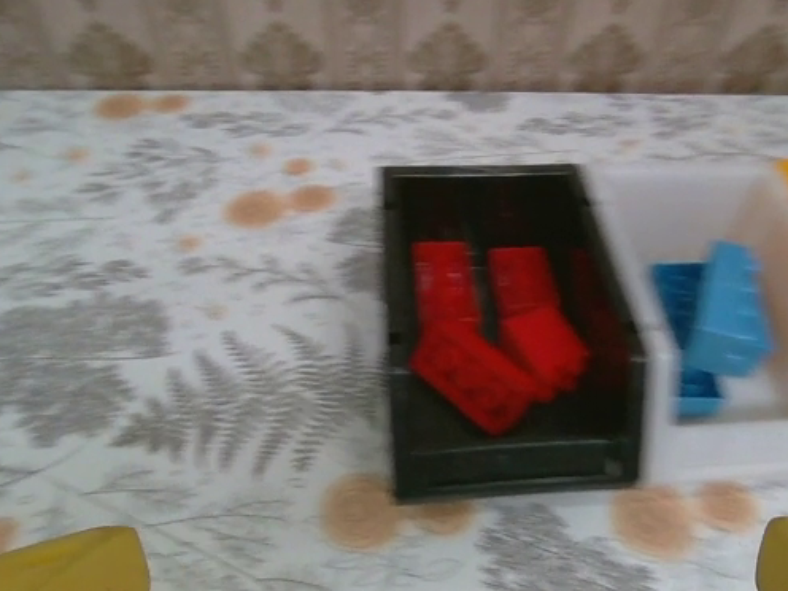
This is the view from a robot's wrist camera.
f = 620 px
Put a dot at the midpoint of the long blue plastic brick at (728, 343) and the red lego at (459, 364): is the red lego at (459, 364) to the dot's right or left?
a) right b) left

b) left

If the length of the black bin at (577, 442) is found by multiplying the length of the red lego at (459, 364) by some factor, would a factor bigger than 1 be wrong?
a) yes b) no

b) no

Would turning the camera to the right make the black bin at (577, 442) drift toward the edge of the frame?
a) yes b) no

b) no

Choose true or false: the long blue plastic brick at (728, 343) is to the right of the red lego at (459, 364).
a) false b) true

b) true

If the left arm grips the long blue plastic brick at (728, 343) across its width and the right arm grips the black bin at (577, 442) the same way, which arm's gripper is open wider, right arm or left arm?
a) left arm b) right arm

b) right arm

